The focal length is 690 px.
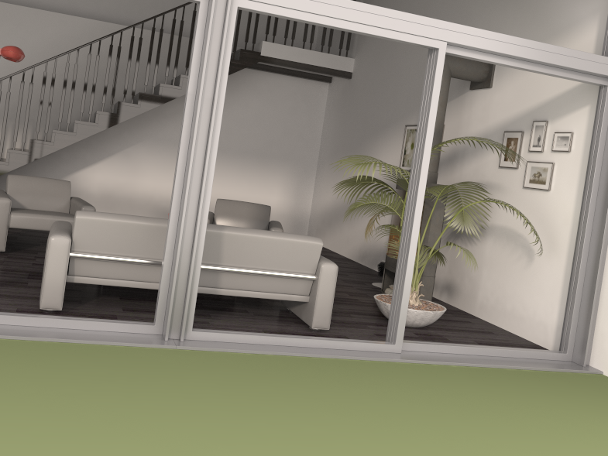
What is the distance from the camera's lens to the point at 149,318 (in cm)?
489

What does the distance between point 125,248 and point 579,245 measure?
136 inches

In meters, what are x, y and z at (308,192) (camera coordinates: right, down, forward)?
(0.08, -0.61, 11.69)

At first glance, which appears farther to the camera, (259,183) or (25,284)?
(259,183)

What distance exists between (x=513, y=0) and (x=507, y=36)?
2219 mm

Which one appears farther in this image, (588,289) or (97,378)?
(588,289)

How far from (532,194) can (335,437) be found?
3.78m

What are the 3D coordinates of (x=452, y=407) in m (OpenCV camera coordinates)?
(0.83, 1.00, 3.98)

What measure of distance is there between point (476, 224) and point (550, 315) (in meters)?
1.40

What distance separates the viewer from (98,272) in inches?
188

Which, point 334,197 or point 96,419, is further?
point 334,197

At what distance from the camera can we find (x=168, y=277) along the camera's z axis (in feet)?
14.4

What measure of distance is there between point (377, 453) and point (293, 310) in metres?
2.54

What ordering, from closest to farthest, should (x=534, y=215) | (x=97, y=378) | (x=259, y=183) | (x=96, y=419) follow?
(x=96, y=419) → (x=97, y=378) → (x=534, y=215) → (x=259, y=183)

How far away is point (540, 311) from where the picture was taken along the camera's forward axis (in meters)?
6.03

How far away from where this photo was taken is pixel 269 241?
502 centimetres

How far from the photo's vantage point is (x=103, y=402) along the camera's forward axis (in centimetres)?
324

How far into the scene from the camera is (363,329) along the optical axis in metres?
5.59

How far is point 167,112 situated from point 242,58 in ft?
5.27

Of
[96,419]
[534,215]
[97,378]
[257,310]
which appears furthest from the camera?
[534,215]

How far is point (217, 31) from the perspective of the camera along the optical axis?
4216 millimetres

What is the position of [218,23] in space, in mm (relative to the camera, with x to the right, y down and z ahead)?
(-539, -1282, 4210)

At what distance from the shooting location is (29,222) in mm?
6385
